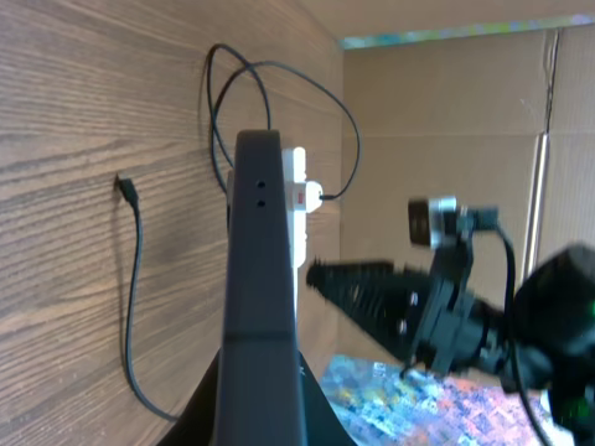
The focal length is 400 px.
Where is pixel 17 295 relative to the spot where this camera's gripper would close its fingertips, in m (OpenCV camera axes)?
(-0.182, 0.016, 0.164)

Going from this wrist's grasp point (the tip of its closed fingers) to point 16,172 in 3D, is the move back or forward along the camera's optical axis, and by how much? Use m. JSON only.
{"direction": "forward", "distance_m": 0.159}

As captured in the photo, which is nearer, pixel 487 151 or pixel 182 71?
pixel 182 71

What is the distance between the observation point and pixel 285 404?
0.061 metres

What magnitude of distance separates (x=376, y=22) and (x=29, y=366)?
2.872ft

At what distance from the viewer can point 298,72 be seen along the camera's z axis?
0.723 meters

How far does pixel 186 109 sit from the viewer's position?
0.426m

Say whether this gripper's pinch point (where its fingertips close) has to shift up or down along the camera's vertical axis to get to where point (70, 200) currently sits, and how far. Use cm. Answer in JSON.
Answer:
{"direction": "up", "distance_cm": 5.1}

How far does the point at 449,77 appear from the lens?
96.2 centimetres

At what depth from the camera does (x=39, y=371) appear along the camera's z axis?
0.276 meters

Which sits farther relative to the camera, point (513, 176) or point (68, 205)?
point (513, 176)

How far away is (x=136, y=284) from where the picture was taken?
0.368m

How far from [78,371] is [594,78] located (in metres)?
1.049

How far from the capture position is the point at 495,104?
3.069ft

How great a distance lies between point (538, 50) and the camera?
35.33 inches

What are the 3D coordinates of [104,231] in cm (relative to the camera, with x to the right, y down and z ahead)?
(-16.3, 0.7, 32.8)

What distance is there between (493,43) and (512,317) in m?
0.807

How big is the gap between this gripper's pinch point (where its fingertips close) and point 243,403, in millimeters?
34

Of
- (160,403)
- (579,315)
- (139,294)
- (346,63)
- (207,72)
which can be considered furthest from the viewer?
(346,63)

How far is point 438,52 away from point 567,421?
85.6cm

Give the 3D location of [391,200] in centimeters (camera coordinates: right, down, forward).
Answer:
(23.3, -5.8, 103.8)

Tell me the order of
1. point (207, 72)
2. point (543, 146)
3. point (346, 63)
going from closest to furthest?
point (207, 72)
point (543, 146)
point (346, 63)

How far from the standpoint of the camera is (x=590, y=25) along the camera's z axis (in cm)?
86.4

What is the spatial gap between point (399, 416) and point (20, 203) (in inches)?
44.18

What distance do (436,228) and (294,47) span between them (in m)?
0.506

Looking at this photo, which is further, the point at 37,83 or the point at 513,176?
the point at 513,176

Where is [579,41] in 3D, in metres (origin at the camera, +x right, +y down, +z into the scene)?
(0.580, -0.375, 0.873)
